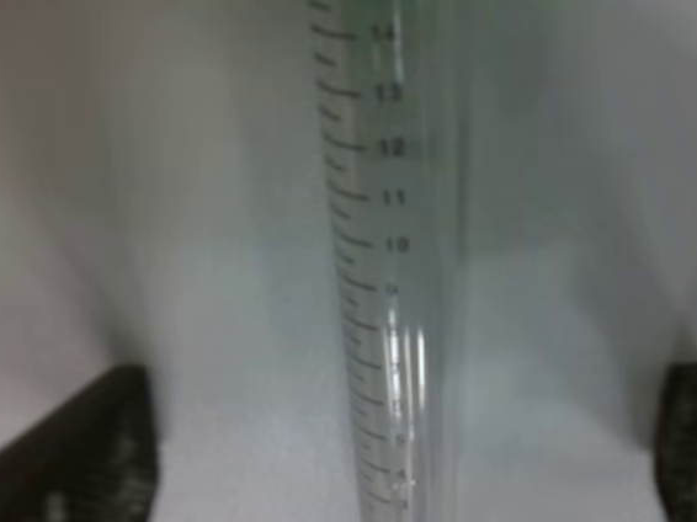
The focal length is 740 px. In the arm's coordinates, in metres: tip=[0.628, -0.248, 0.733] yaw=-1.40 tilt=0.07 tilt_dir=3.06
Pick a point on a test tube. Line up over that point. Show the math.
Test tube: pixel (381, 277)
Spot straight below the gripper: (406, 421)
Offset right in the picture ≈ -0.004 m
Offset up in the picture ≈ 0.029 m
Picture right, in the arm's axes = (cos(yaw), sin(yaw)) = (cos(-1.40), sin(-1.40)) = (0.170, -0.985)
Picture up, in the arm's axes = (-sin(yaw), cos(yaw)) = (0.985, 0.170)
Move = offset right × picture right + offset up × picture up = -0.004 × (0.170, -0.985) + 0.029 × (0.985, 0.170) = (0.028, 0.009) m
New position = tip + move = (0.628, -0.248) + (0.028, 0.009) = (0.656, -0.239) m
Distance to move = √(0.028² + 0.009²) = 0.029 m
Lined up before the move (within 0.02 m)? 0.029 ≥ 0.02, so no
